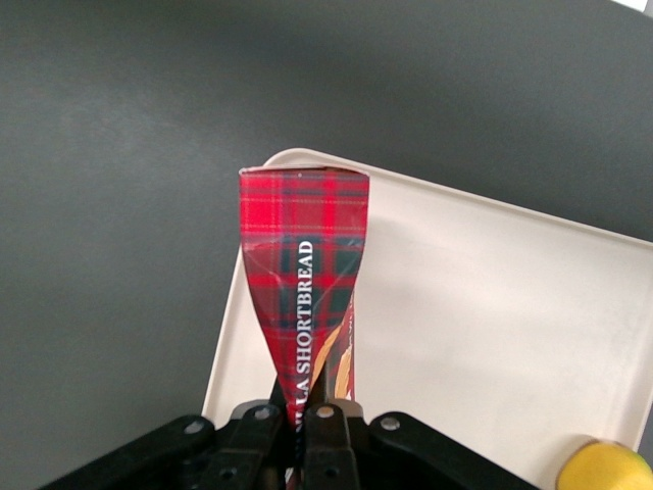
Operator: Tell me the distance from the viewpoint to the box at [307, 276]. Report lengths in cm. No need to be exact. Write "none" for anything that's not in the picture.
Robot: Its depth is about 14 cm.
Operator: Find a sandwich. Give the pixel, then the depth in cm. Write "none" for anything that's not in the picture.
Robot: none
